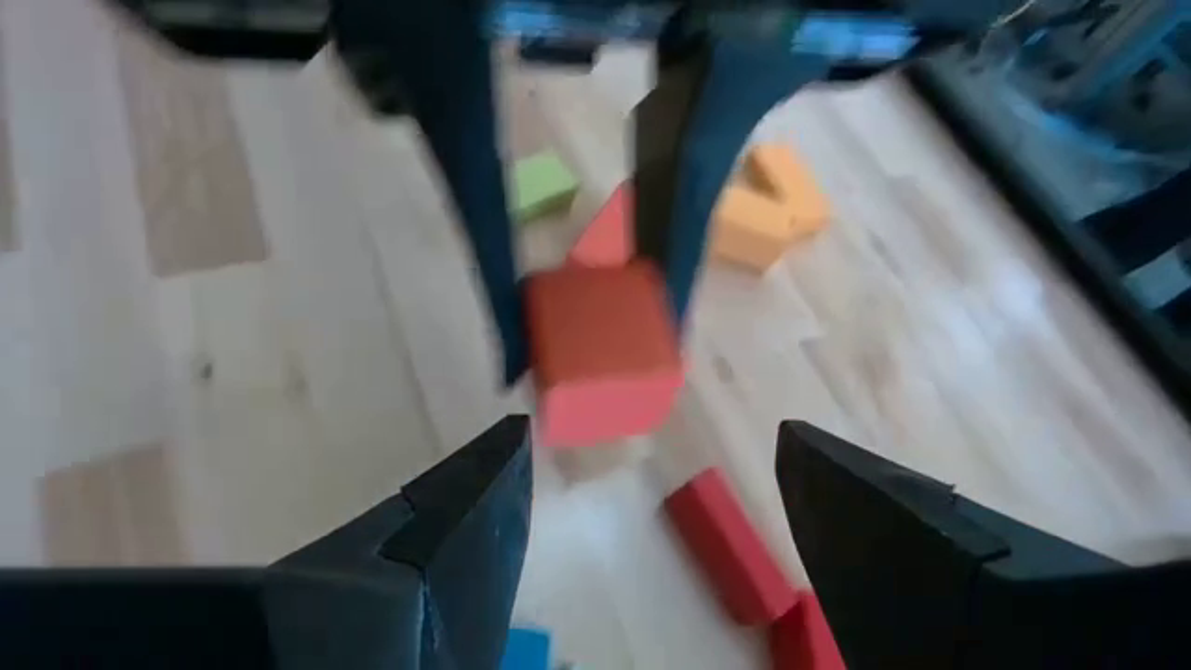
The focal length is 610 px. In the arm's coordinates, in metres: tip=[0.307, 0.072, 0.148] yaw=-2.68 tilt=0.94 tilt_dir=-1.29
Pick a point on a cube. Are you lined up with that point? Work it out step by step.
Cube: pixel (600, 345)
Where the gripper would land if lowered straight down: (538, 590)
Error right in the image ≈ -0.011 m (measured in the arm's xy plane; from this camera angle, the point appears right of the landing spot)
Error up in the image ≈ 0.023 m
Image right, in the arm's axes = (cos(yaw), sin(yaw)) = (cos(-2.68), sin(-2.68)) = (-0.895, -0.445)
Image up, in the arm's axes = (-sin(yaw), cos(yaw)) = (0.445, -0.895)
Move = error right × image right + error up × image up = -0.011 × (-0.895, -0.445) + 0.023 × (0.445, -0.895) = (0.020, -0.016) m
New position = tip + move = (0.307, 0.072) + (0.020, -0.016) = (0.327, 0.056) m
Length of the move = √(0.020² + (-0.016)²) = 0.026 m
Lined up (within 0.02 m)? 0.026 ≥ 0.02, so no
